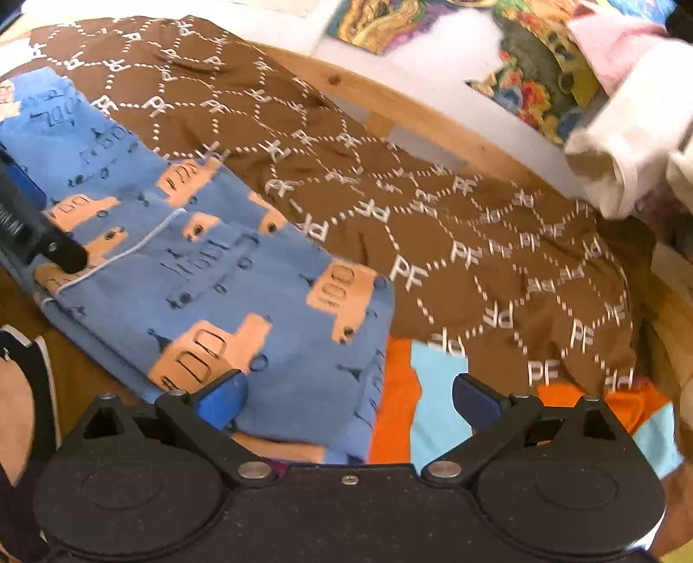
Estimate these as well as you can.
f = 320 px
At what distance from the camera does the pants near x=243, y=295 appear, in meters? About 0.192m.
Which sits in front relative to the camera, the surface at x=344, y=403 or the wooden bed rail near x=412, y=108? The surface at x=344, y=403.
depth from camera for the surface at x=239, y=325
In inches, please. About 6.7in.
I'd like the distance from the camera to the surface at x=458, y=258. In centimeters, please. About 30.4cm.
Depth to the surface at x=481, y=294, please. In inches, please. About 11.7in.
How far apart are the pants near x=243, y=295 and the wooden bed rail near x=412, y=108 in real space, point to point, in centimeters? About 46.8cm.
